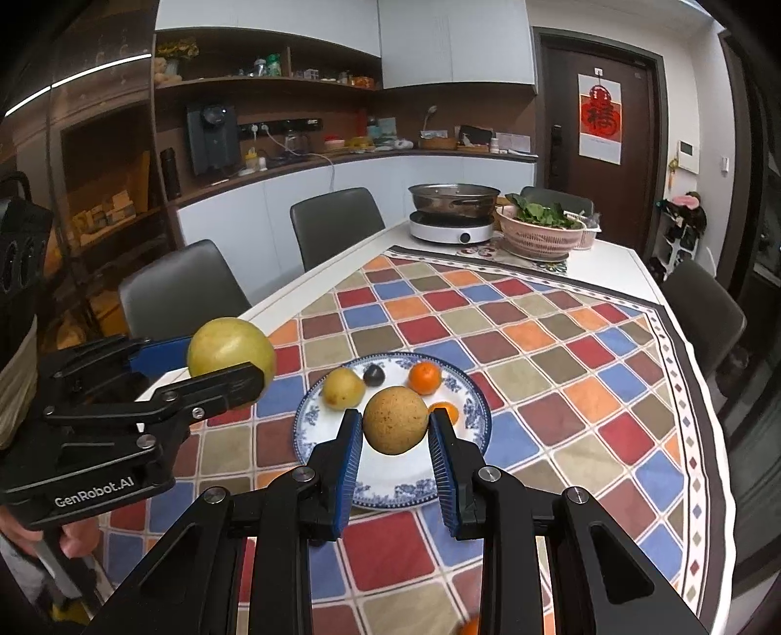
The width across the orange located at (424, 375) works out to 39 millimeters.
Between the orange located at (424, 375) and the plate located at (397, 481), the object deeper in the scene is the orange.
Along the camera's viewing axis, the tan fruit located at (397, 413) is 114 millimeters out.
